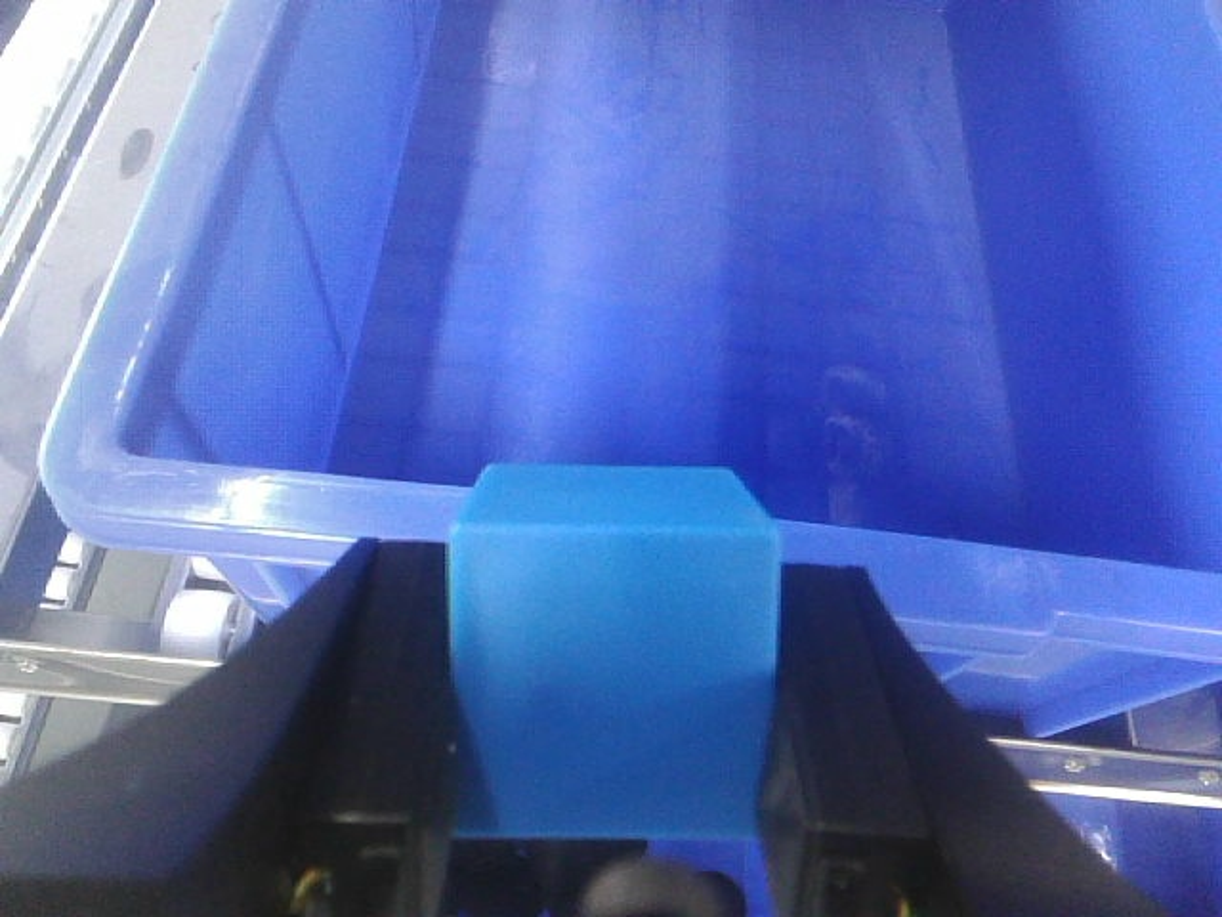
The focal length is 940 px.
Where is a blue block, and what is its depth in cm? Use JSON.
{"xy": [613, 591], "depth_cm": 9.6}
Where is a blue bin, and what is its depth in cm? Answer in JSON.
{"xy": [875, 256], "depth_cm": 48.8}
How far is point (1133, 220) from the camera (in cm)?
37.3
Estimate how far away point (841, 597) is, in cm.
11.0
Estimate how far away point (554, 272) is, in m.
0.46
